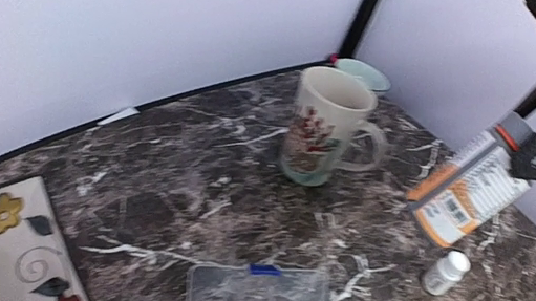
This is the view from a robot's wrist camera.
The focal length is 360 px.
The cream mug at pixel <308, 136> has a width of 117 millimeters.
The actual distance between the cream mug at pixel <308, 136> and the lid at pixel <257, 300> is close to 197 millimeters.
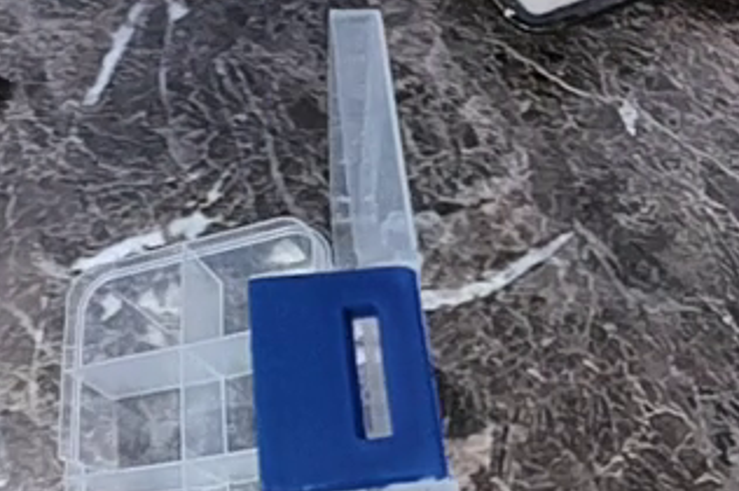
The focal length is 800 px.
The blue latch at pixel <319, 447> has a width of 20 millimeters.
